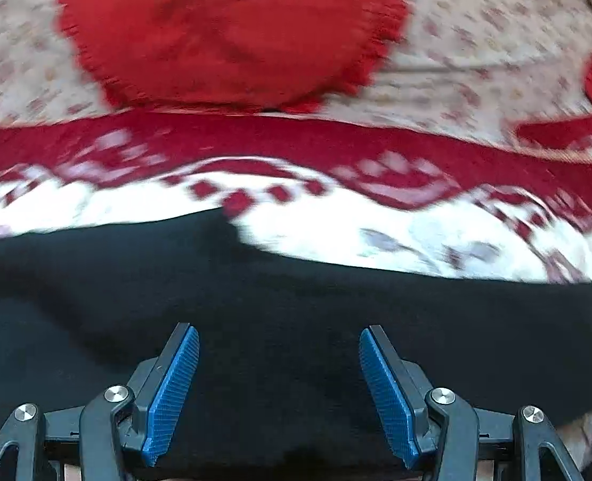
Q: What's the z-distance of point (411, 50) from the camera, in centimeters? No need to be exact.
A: About 40 centimeters.
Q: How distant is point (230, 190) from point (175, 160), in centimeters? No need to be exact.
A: 6 centimeters or so.
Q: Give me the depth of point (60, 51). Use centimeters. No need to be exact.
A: Estimated at 33 centimeters.
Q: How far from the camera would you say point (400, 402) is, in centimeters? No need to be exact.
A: That's 7 centimeters.
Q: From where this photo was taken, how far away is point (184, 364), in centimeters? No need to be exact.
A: The camera is 10 centimeters from point (184, 364).
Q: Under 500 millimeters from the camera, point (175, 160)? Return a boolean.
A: True
